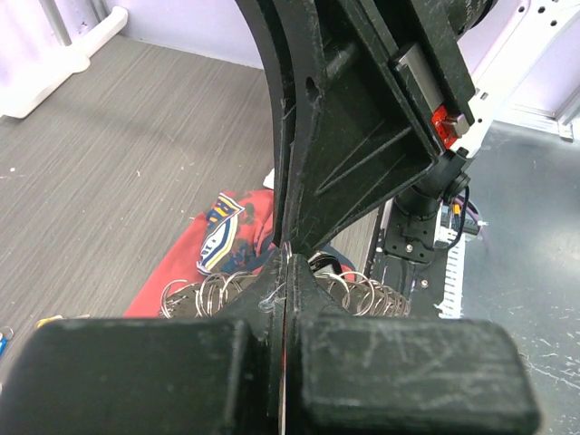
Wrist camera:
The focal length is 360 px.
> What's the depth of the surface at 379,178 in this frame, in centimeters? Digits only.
16.1
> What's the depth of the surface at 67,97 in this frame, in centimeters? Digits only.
68.0
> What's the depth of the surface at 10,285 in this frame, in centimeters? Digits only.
48.0
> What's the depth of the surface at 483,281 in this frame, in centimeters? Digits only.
50.0
